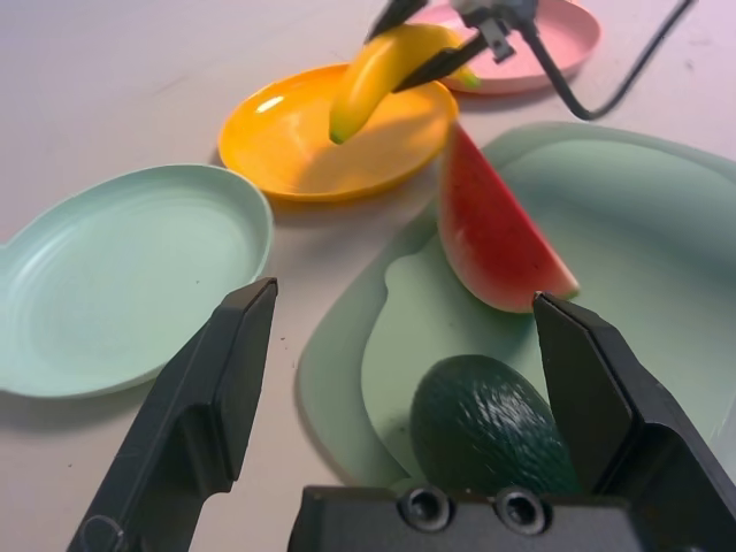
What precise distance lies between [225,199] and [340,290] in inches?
4.60

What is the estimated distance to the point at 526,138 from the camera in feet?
1.166

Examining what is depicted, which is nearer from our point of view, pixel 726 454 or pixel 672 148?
pixel 726 454

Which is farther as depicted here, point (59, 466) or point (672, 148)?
point (672, 148)

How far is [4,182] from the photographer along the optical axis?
1.350ft

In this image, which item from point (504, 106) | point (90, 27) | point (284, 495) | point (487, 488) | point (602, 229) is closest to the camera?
point (487, 488)

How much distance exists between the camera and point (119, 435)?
24.9 centimetres

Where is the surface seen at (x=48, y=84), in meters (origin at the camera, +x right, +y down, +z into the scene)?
(-0.374, -0.228, 0.528)

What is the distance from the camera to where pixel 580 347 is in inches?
3.92

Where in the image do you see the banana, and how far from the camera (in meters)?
(380, 63), 0.306 meters

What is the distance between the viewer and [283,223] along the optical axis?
33.8 cm

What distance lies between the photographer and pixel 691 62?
39.3 centimetres

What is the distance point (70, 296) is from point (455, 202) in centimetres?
26.7

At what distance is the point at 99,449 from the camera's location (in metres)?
0.245

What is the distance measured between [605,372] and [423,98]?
0.353 meters

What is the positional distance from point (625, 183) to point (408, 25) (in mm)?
186

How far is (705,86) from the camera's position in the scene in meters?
0.367

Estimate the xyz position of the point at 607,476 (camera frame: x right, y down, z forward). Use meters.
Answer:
(0.046, 0.038, 0.086)
